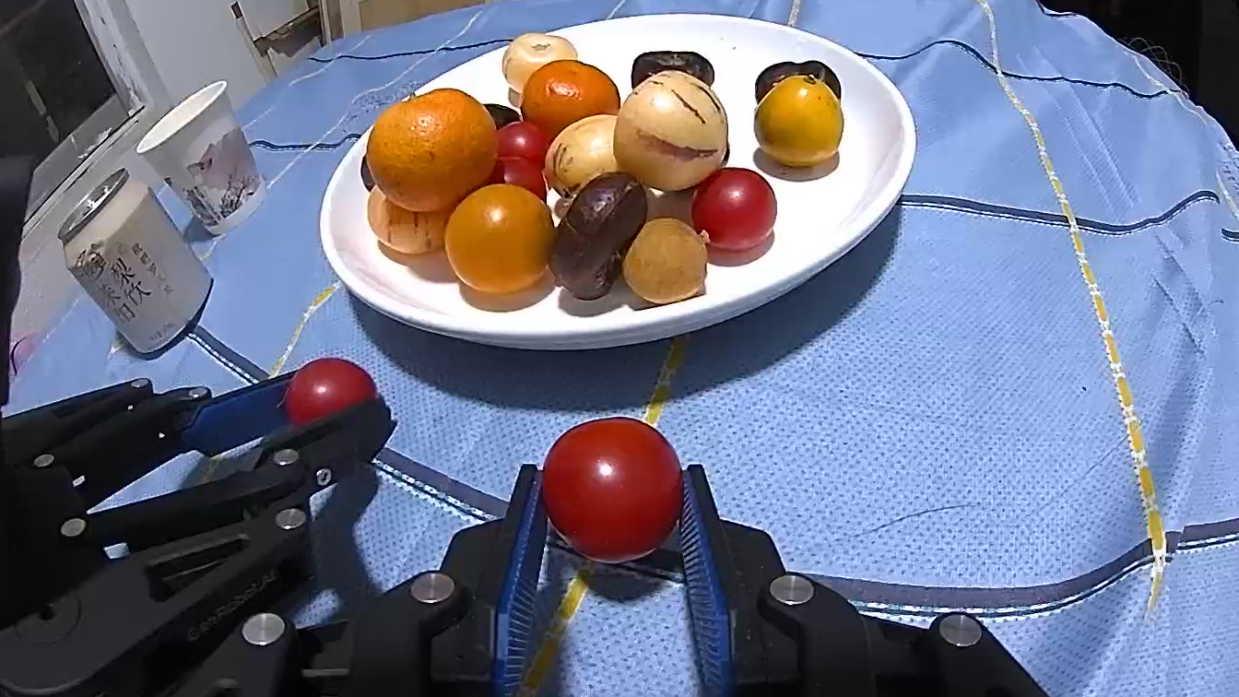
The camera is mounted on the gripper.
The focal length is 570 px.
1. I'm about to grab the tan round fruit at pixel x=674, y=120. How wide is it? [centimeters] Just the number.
3.6
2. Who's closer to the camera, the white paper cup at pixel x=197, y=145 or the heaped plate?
heaped plate
